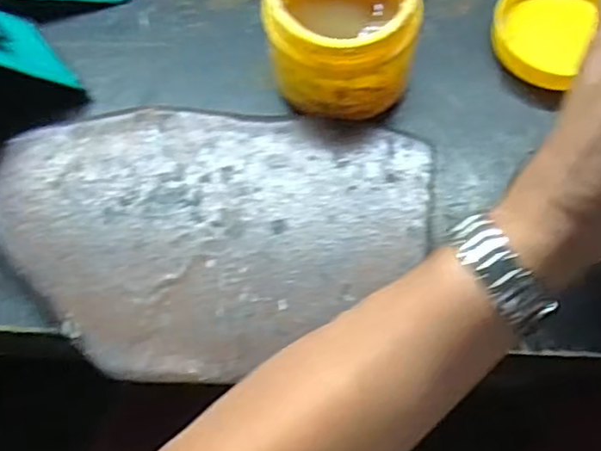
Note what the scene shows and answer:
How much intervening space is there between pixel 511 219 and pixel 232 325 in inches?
7.24

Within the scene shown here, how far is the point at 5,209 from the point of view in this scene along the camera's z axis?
40.3 cm

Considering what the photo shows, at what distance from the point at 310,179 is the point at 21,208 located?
17.7 centimetres

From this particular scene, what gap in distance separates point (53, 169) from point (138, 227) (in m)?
0.07

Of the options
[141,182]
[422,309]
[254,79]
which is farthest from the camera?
[254,79]

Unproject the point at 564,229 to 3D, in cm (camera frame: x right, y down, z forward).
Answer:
(10.2, 0.2, 24.2)

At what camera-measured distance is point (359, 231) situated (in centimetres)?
39.2

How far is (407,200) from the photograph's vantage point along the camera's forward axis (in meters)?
0.40

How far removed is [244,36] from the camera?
1.544 ft

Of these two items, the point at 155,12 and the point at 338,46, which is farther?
the point at 155,12

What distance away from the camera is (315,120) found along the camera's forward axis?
420 mm

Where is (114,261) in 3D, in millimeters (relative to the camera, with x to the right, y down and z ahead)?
(-110, 21, 390)

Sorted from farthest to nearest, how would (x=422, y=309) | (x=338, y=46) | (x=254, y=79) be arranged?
(x=254, y=79)
(x=338, y=46)
(x=422, y=309)

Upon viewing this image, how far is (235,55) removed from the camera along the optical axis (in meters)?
0.47

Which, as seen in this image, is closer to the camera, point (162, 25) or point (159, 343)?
point (159, 343)

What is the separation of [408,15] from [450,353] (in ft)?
0.69

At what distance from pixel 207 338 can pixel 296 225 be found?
8.6cm

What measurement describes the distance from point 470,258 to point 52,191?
27.2 centimetres

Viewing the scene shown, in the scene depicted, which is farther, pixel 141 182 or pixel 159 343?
pixel 141 182

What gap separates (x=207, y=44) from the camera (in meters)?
0.47

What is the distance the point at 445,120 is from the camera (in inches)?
17.26

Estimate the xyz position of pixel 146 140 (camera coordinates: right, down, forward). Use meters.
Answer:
(-0.098, -0.054, 0.419)

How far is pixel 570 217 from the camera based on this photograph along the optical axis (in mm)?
240
